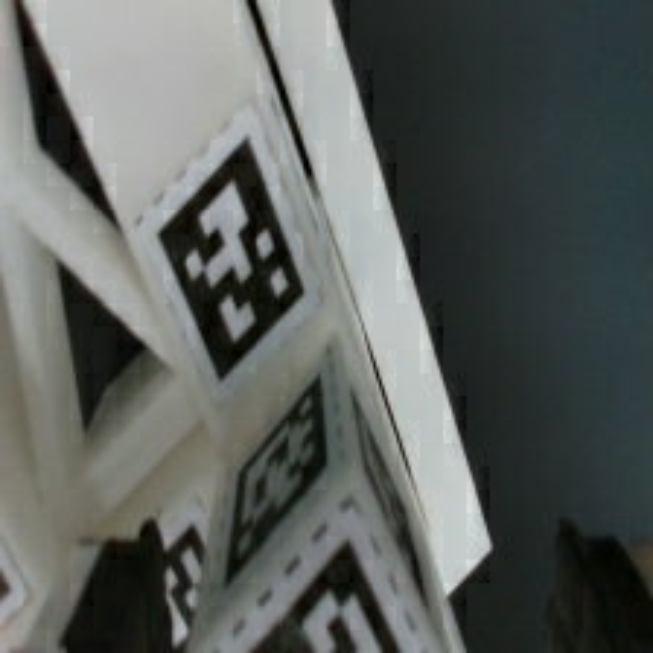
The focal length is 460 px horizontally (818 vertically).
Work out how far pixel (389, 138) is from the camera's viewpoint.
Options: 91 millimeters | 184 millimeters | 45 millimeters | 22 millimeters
184 millimeters
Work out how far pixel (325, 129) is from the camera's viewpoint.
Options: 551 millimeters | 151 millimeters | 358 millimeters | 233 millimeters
151 millimeters
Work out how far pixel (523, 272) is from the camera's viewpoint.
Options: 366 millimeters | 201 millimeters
201 millimeters
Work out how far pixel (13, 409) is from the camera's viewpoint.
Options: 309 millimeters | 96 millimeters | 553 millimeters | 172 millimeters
96 millimeters
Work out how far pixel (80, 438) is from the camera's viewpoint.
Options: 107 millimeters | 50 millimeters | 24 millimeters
107 millimeters
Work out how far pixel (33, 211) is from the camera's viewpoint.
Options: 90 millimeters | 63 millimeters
90 millimeters
